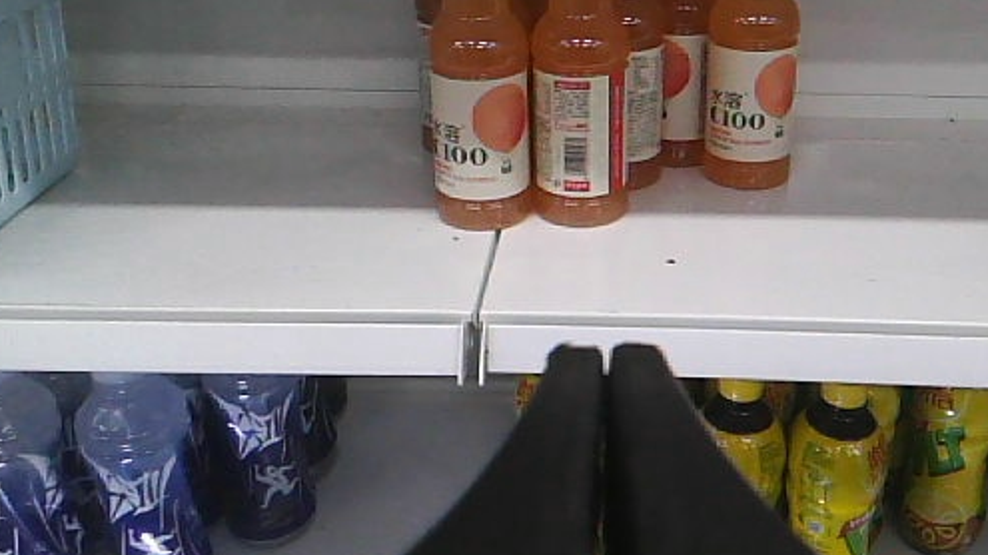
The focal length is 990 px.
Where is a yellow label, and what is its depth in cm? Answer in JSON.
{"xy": [957, 422], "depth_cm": 73.1}
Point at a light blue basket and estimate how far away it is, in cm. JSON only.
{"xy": [20, 82], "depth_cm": 64.4}
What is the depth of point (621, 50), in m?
0.624
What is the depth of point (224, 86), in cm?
85.9
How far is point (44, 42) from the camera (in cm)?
67.0
